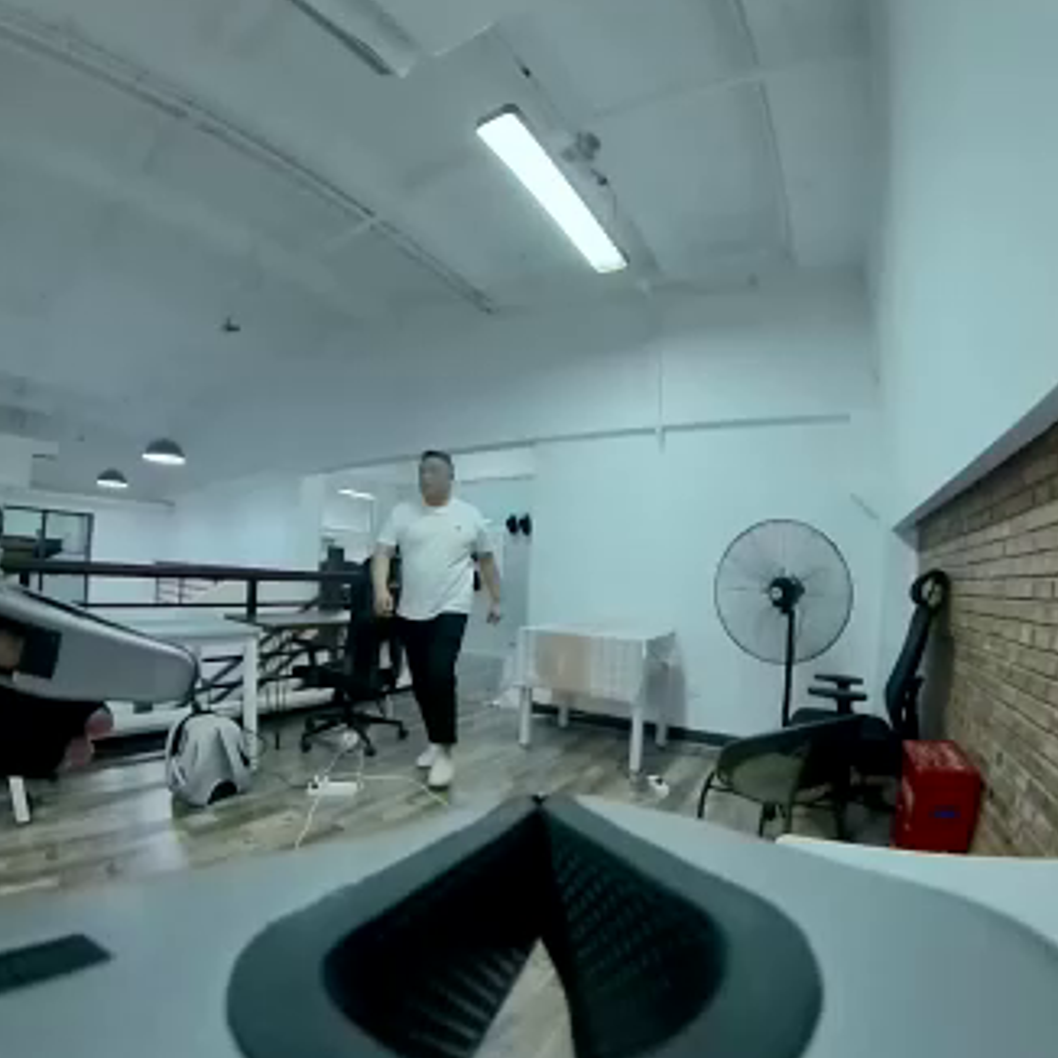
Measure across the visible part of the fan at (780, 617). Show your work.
Real size ≈ 70.7 cm
Endpoints: (738, 644), (848, 574)
Size in the image = √((848 − 738)² + (644 − 574)²) = 130 px
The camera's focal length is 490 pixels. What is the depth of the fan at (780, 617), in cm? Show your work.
Depth = focal length × real size / size in the image = 490 × 70.7 / 130 = 266.5 cm
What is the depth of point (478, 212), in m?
2.642
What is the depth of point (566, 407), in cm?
351.1
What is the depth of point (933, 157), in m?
0.952
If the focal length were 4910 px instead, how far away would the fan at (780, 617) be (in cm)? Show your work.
Depth = focal length × real size / size in the image = 4910 × 70.7 / 130 = 2670.3 cm
